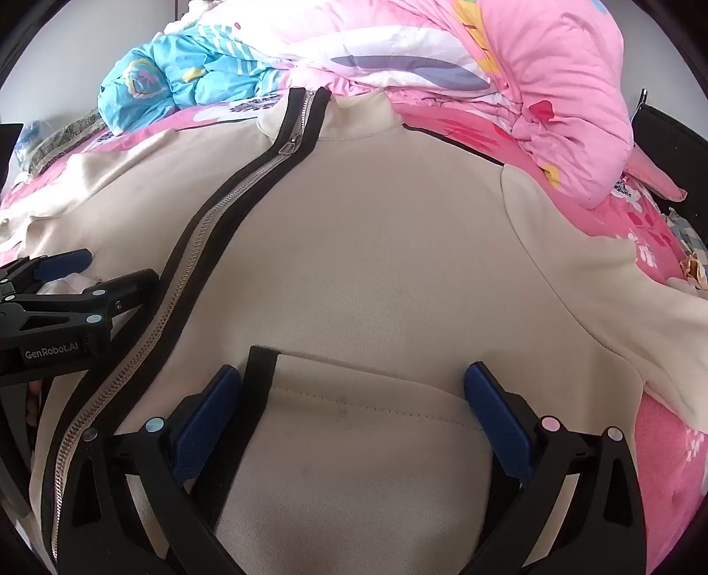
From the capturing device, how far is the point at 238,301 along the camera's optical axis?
4.47 inches

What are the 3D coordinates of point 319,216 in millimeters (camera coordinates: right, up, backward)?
(-21, 44, -148)

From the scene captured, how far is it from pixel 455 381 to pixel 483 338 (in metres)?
0.027

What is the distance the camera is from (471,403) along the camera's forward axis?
0.098 meters

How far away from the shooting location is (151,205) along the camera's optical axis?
142 millimetres

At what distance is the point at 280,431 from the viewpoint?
8.9 cm

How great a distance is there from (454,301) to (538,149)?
0.406m

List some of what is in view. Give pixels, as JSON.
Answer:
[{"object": "pink sheet", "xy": [664, 465]}]

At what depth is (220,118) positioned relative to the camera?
13.02 inches

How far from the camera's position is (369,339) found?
0.111m

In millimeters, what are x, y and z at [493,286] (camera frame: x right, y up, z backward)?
(75, 4, -134)

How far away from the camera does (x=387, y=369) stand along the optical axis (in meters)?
0.105

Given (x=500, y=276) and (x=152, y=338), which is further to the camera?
(x=500, y=276)

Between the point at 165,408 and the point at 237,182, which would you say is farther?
the point at 237,182

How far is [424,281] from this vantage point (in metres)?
0.130

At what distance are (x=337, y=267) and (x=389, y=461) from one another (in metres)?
0.089

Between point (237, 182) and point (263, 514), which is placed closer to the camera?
point (263, 514)

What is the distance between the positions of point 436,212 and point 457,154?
0.113 m
